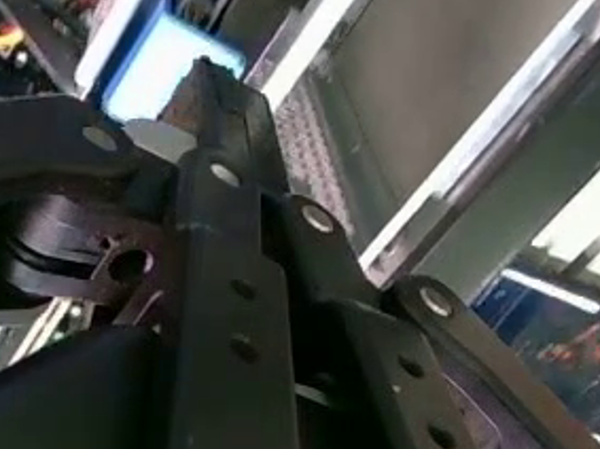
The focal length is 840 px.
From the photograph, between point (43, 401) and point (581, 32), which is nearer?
point (43, 401)

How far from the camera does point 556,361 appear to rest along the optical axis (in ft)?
1.489

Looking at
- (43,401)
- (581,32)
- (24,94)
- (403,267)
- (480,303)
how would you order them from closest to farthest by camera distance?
1. (43,401)
2. (581,32)
3. (403,267)
4. (24,94)
5. (480,303)

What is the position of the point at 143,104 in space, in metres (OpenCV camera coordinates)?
(-0.035, -0.027, 0.187)

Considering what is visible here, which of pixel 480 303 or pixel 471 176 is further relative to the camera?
pixel 480 303

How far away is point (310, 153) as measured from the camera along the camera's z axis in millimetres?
272

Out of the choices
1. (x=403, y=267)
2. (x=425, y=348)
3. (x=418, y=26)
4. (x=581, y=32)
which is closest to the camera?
(x=425, y=348)

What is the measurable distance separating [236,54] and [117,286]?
0.086 m

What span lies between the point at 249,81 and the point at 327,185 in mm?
74

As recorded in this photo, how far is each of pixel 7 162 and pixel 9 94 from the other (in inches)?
9.00

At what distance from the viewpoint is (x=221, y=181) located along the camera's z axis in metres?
0.118

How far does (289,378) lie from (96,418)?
0.020m

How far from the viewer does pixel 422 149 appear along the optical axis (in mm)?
252

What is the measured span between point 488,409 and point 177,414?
0.056 metres

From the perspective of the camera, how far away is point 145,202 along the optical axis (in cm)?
11.3

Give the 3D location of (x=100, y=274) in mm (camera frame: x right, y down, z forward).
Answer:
(-27, 7, 111)

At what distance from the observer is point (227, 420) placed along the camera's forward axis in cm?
7.5

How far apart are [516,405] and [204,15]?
0.107 meters

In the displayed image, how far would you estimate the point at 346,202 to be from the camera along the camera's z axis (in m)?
0.257

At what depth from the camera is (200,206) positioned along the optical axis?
4.26 inches

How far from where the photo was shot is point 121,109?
18.7 cm

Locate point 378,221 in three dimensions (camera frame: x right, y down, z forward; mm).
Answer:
(22, -1, 250)

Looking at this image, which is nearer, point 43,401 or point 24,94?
point 43,401
